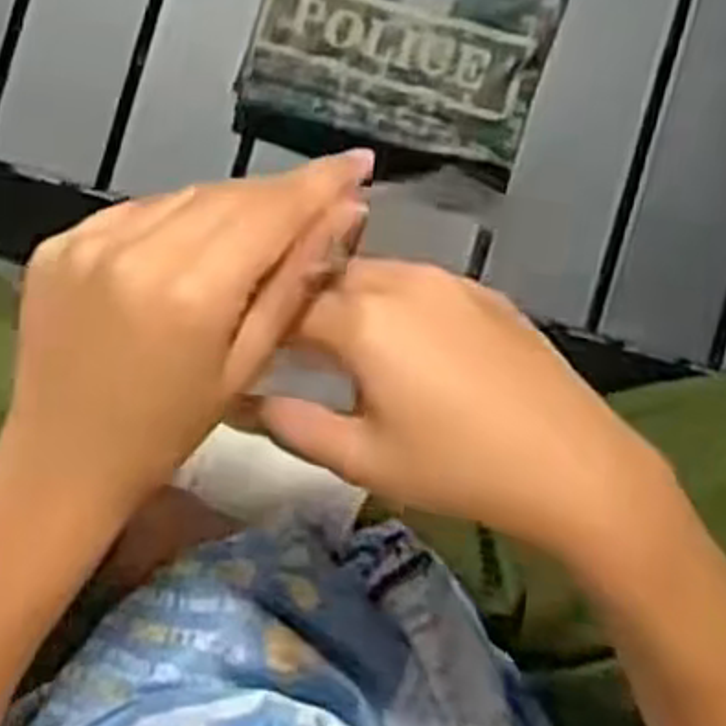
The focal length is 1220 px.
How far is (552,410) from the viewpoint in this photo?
1.178 ft

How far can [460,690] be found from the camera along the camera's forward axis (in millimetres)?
518

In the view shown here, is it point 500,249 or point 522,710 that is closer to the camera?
point 522,710

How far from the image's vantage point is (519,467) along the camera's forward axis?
0.351 metres

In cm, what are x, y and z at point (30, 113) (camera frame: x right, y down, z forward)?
(-15.2, -11.5, 55.0)

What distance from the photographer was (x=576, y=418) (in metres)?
0.365

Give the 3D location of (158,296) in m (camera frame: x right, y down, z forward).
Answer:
(-0.056, -0.018, 0.329)

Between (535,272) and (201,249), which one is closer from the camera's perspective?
(201,249)

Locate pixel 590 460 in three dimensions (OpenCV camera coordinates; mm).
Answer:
(64, 28, 359)

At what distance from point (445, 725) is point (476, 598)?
61 millimetres

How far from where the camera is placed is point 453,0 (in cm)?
55.8

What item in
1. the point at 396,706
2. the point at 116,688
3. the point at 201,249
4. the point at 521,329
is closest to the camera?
the point at 201,249

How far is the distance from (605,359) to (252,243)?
281 mm

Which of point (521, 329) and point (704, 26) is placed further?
point (704, 26)

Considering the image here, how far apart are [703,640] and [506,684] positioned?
0.162 m

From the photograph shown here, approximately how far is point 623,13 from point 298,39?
0.153 m

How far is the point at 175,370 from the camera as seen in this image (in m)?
0.338

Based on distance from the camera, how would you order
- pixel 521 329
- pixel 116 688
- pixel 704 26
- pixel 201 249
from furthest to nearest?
pixel 704 26 > pixel 116 688 > pixel 521 329 > pixel 201 249

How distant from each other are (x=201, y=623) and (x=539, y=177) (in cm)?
25.5

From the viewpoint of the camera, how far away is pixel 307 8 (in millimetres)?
548

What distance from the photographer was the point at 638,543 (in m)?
0.360

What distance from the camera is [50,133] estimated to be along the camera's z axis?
0.552 meters

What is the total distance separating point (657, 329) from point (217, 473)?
21.6 cm
